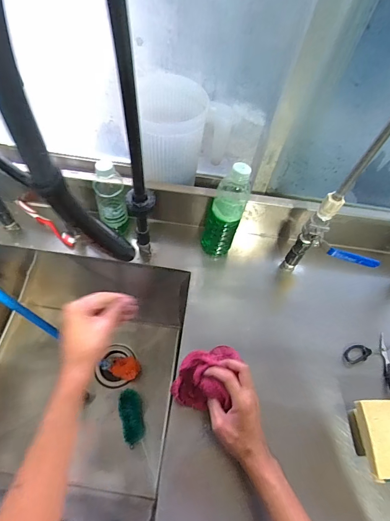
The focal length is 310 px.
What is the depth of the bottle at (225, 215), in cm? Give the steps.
Edges: (244, 162), (209, 254)
True size ≈ 18.9 cm
Size in the image = √((244 - 209)² + (254 - 162)²) = 98 px
Depth = focal length · true size / size in the image = 310 · 18.9 / 98 = 59.8 cm
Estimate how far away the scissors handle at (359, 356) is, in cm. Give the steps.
Edges: (342, 359), (371, 349)
True size ≈ 5.6 cm
Size in the image = √((371 - 342)² + (359 - 349)²) = 31 px
Depth = focal length · true size / size in the image = 310 · 5.6 / 31 = 56.0 cm
